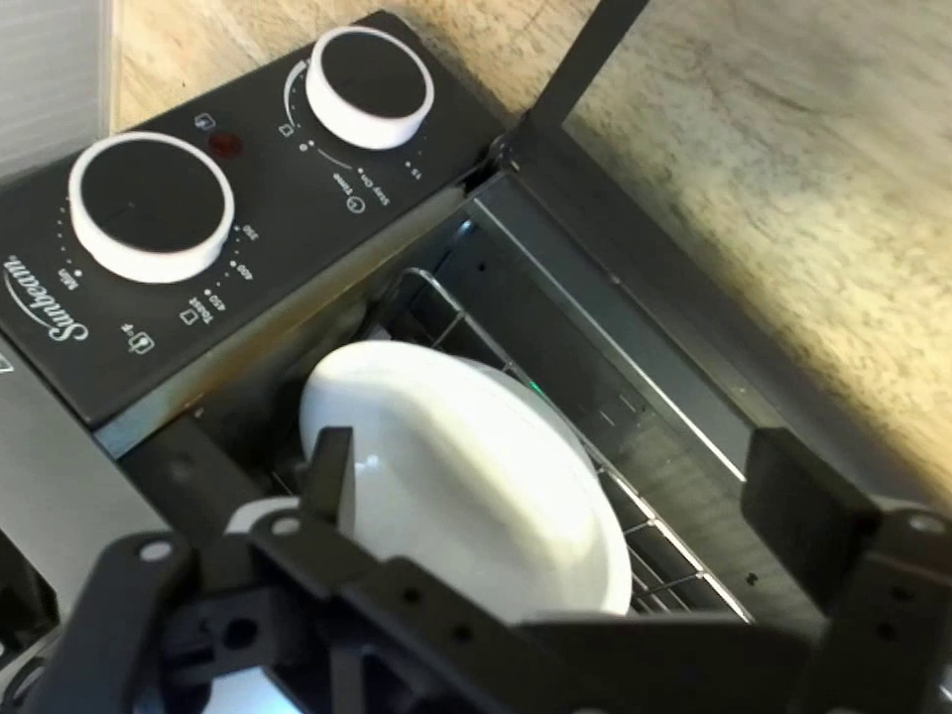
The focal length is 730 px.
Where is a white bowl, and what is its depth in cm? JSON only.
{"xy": [471, 487], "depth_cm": 29.5}
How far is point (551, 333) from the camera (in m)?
0.297
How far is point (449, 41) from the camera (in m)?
0.301
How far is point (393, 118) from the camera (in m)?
0.241
